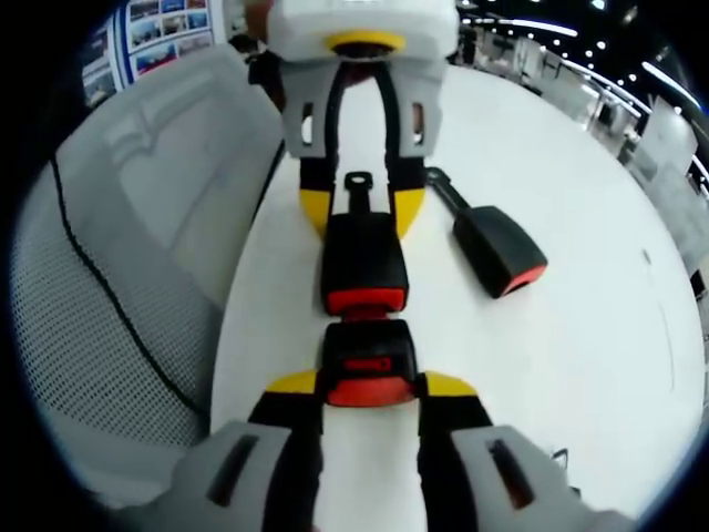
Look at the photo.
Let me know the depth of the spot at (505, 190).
The photo places the spot at (505, 190) at a depth of 22.7 centimetres.
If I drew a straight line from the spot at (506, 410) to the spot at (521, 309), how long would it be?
The 3D distance between the spot at (506, 410) and the spot at (521, 309) comes to 7.8 centimetres.
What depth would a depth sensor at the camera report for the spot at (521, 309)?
From the viewpoint of this photo, the spot at (521, 309) is 15.0 centimetres away.
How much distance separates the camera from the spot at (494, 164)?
As far as I can tell, the spot at (494, 164) is 25.7 centimetres from the camera.
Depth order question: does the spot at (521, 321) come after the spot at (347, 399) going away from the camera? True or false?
true
